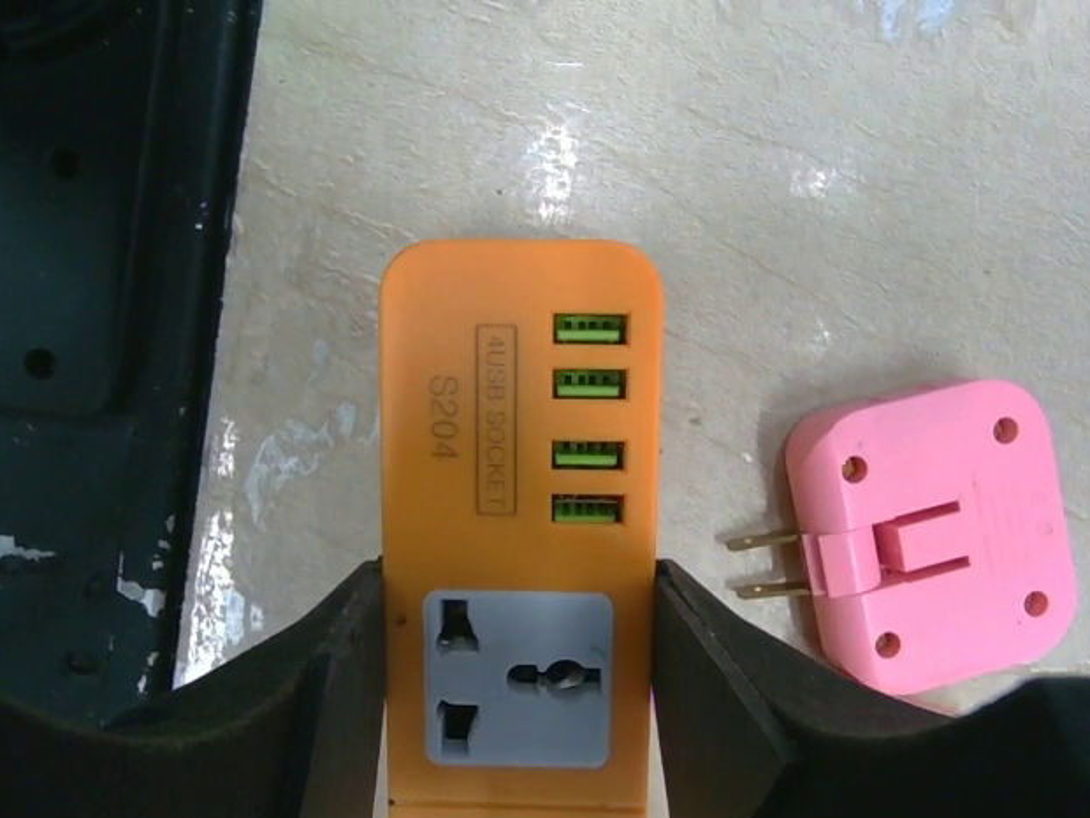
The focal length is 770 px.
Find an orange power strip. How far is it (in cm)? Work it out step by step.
Pixel: (521, 440)
Edge pixels: (382, 541), (656, 541)
Apparent size = 656 - 382 = 274 px
Physical size ~ 4.5 cm
Depth = focal length * physical size / apparent size = 770 * 4.5 / 274 = 12.6 cm
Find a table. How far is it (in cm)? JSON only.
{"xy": [916, 176], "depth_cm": 17.8}
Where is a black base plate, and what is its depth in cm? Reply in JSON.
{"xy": [37, 264], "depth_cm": 15.2}
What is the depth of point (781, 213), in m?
0.176
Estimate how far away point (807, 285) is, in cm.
17.7
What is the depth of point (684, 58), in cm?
17.2
